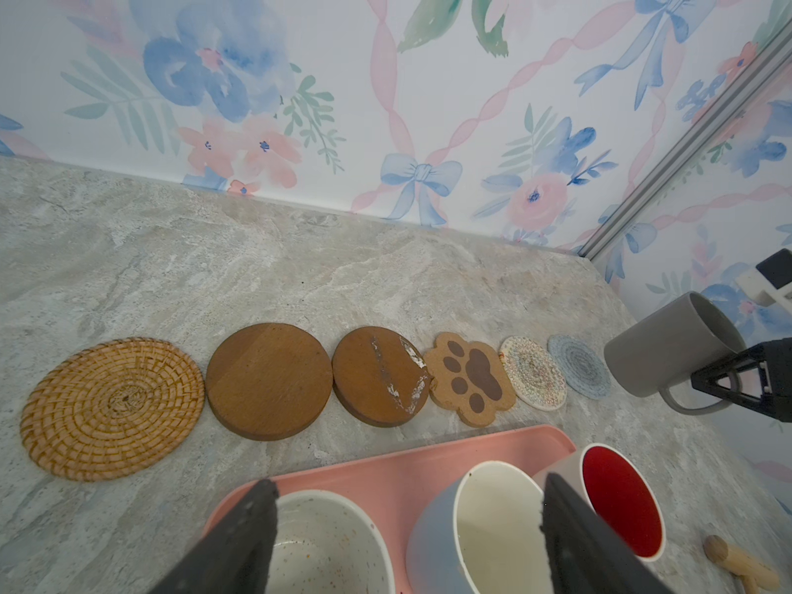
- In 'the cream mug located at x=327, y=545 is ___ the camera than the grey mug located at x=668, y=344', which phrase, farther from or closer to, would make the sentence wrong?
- farther from
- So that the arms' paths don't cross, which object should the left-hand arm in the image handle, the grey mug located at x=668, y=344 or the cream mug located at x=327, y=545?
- the cream mug
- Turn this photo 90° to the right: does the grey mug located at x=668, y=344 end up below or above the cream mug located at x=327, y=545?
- below
